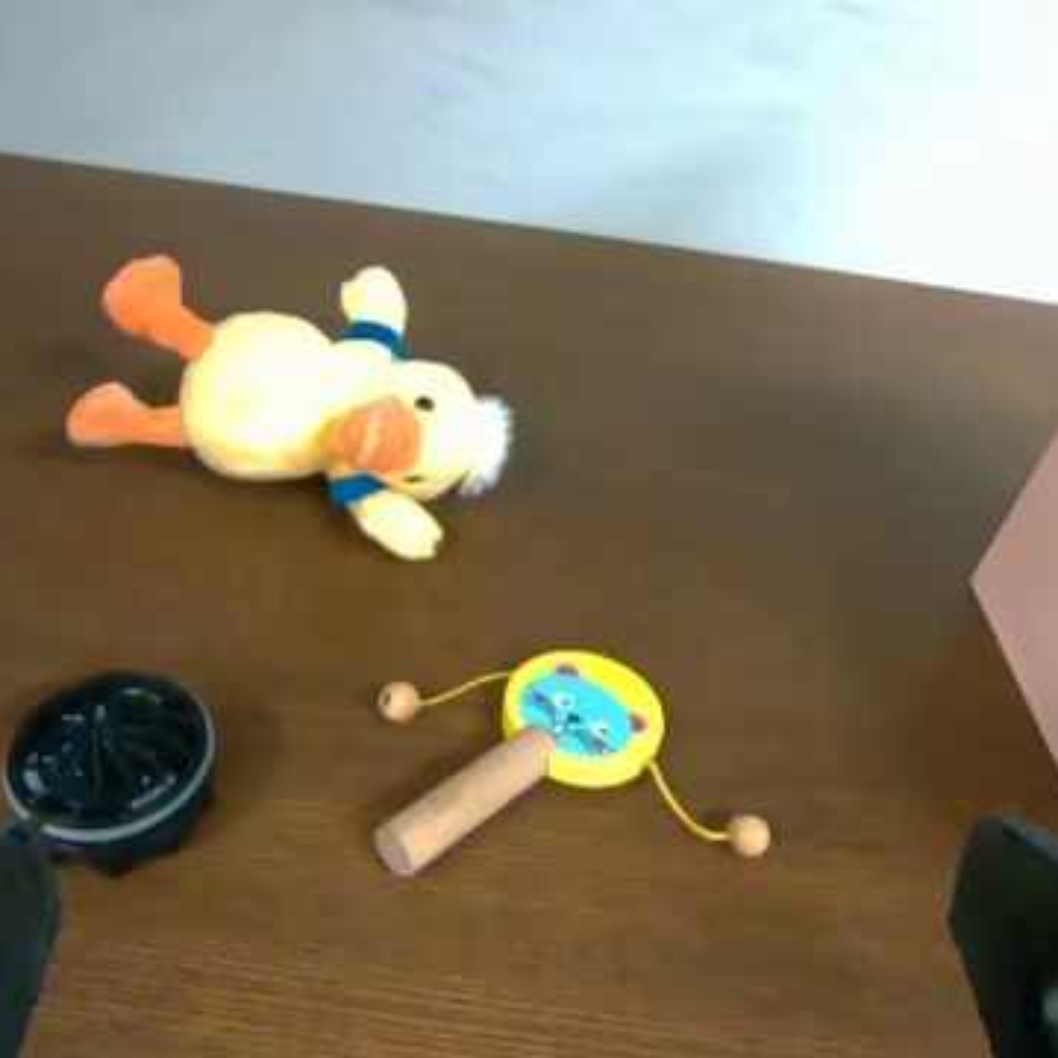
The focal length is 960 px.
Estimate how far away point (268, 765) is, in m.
0.274
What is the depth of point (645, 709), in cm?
29.5
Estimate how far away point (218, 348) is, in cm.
33.8
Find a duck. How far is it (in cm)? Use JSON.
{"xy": [304, 407], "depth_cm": 33.8}
